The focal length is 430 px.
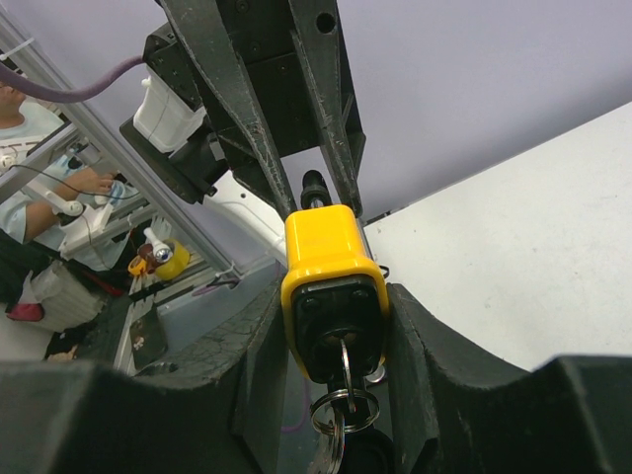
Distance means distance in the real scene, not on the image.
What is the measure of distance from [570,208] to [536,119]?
234mm

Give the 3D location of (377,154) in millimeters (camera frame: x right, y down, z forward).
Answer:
(119, -157, 811)

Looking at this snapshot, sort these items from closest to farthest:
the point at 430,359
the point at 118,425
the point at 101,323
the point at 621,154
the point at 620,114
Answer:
the point at 118,425 < the point at 430,359 < the point at 621,154 < the point at 620,114 < the point at 101,323

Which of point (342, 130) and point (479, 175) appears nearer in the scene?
point (342, 130)

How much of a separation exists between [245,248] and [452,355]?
32.86 inches

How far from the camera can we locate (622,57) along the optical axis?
0.74m

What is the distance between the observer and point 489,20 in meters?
0.68

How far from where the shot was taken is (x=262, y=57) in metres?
0.20

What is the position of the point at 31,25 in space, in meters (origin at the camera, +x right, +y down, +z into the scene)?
(-0.386, -0.288, 0.605)

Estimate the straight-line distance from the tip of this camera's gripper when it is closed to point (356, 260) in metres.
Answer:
0.04

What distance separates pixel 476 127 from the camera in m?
0.80

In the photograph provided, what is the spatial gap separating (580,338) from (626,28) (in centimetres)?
57.2

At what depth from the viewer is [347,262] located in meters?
0.12

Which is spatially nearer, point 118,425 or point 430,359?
point 118,425

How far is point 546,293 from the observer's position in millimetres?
580

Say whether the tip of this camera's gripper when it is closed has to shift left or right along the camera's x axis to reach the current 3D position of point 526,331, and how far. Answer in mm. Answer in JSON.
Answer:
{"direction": "right", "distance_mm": 277}

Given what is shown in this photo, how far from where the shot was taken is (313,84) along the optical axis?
0.17 meters

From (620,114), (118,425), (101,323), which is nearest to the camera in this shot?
(118,425)

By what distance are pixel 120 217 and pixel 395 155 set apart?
93.3cm

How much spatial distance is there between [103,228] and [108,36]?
840mm

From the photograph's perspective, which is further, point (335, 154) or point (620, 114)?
point (620, 114)

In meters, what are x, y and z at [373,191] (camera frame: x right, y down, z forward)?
(0.118, -0.093, 0.862)

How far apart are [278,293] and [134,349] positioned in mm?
879

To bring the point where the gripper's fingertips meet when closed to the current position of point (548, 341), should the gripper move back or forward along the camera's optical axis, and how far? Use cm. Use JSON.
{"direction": "forward", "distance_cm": 38.5}

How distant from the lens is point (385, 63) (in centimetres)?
70.5

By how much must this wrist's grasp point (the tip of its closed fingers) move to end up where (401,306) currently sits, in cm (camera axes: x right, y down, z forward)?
(1.5, 0.1, -3.5)

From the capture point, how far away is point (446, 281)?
2.219 feet
